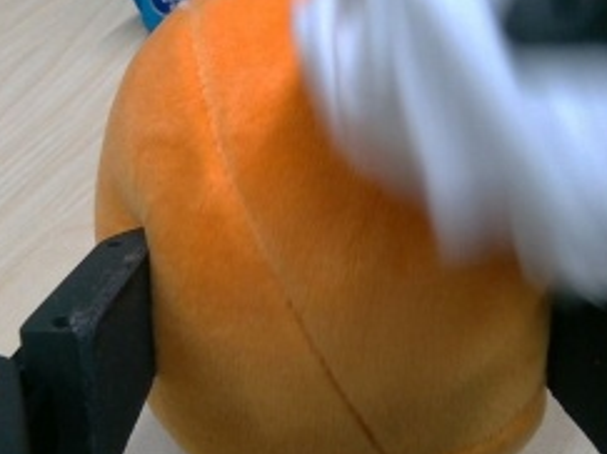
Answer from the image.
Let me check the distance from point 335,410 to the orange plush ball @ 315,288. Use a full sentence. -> The actual distance between point 335,410 and the orange plush ball @ 315,288 is close to 0.7 in.
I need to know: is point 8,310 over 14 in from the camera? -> No.
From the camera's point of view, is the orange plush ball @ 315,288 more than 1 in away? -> Yes.
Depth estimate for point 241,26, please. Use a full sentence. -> From the lens, point 241,26 is about 3.3 in away.
